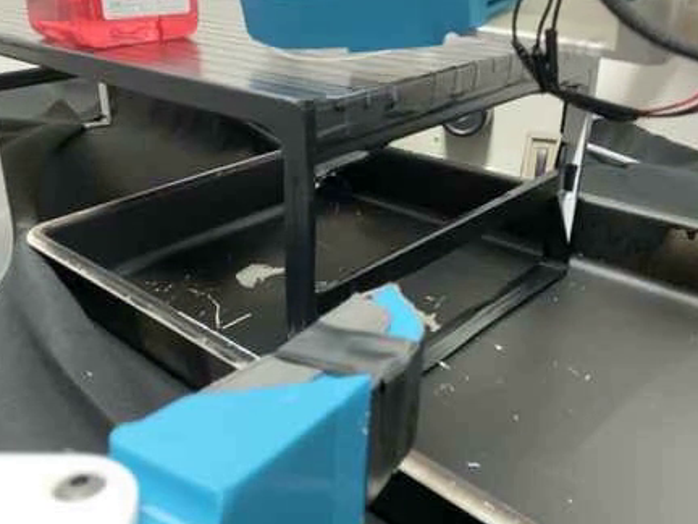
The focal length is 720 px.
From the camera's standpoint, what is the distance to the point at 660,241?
1.364ft

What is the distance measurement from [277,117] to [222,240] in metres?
0.235

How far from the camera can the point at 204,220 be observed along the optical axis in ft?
1.498

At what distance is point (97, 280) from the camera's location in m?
0.331

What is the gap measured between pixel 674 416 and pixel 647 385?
22 mm

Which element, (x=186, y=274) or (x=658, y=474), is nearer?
(x=658, y=474)

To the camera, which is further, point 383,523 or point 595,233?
point 595,233

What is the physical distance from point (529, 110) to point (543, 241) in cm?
13.3

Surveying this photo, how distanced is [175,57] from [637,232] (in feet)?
0.894

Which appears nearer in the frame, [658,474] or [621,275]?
[658,474]

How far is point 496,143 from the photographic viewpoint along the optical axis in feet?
1.846

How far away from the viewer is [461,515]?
0.217 metres

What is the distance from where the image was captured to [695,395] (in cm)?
33.8

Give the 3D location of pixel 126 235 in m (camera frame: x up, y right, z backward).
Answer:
(0.015, -0.130, -0.413)

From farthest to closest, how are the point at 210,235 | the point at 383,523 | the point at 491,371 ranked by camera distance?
the point at 210,235, the point at 491,371, the point at 383,523

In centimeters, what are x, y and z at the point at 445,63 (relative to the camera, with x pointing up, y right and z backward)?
(8.0, 3.9, -29.3)

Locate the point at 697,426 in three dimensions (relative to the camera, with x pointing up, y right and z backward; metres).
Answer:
(-0.068, 0.144, -0.319)

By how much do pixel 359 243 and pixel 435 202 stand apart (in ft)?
0.226

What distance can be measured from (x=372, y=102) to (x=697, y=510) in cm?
18.7

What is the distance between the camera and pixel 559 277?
433mm

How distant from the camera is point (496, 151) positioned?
564mm

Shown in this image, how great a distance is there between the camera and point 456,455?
297mm

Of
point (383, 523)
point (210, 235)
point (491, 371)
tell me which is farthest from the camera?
point (210, 235)
